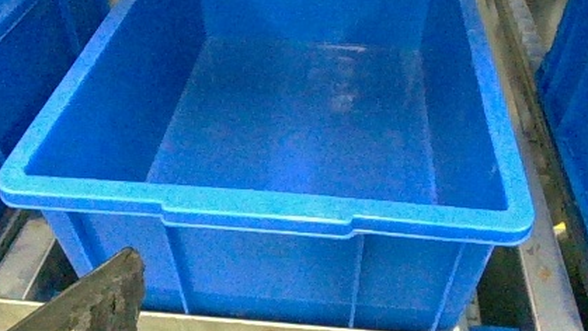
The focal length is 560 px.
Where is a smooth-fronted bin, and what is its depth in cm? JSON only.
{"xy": [281, 121], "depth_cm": 67.6}
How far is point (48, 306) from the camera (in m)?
0.082
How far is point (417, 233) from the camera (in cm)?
33.5
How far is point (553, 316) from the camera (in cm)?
43.2
